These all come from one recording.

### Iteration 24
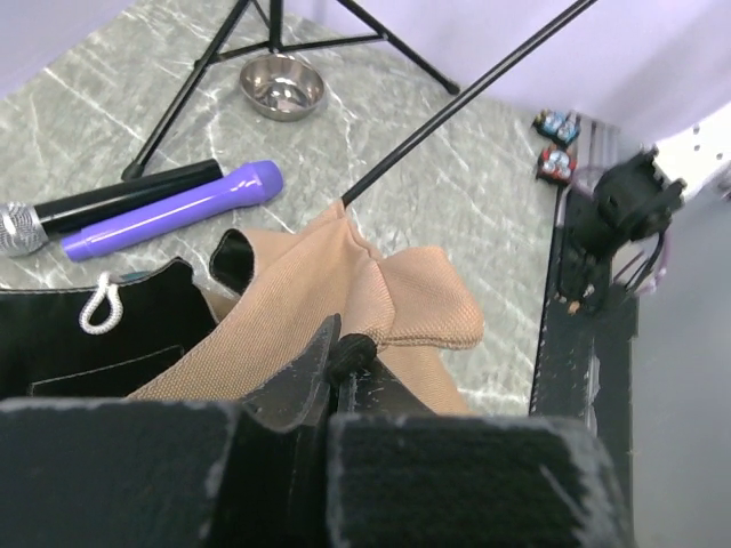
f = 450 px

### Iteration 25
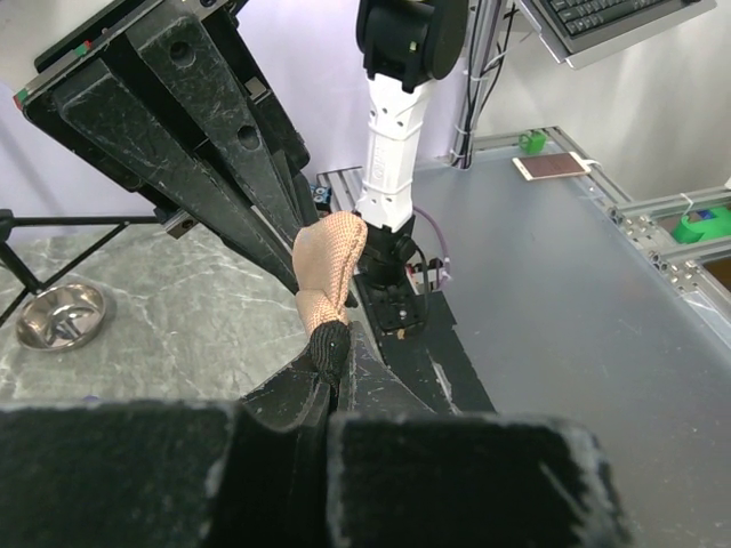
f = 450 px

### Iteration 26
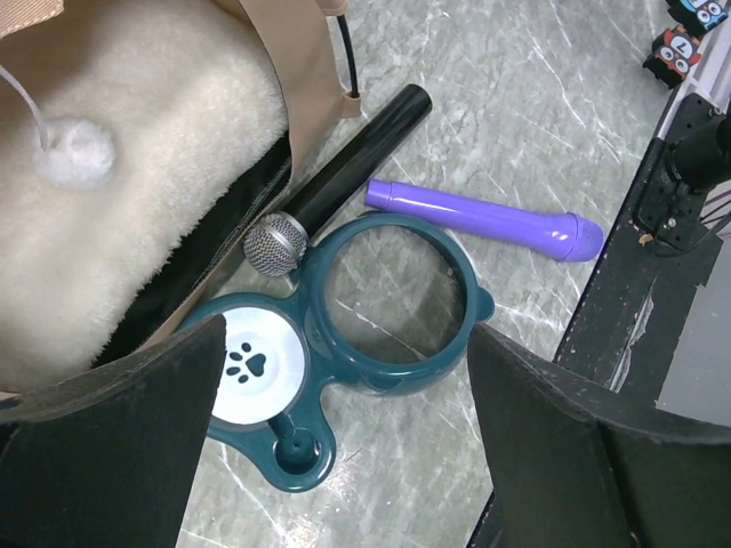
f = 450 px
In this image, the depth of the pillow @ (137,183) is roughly 11.1 in.
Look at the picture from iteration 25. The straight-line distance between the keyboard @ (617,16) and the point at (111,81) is 30.2 in.
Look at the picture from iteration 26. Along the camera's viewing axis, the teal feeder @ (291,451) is 13.6 in out.
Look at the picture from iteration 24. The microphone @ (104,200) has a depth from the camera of 17.8 in.
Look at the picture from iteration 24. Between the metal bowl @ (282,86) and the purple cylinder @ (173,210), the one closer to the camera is the purple cylinder.
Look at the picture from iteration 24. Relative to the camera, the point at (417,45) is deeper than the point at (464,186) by 5.0 in.
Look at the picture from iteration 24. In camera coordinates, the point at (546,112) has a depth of 28.8 in.
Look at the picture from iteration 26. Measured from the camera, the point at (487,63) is 19.3 in away.
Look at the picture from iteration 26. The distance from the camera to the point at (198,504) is 13.8 in.
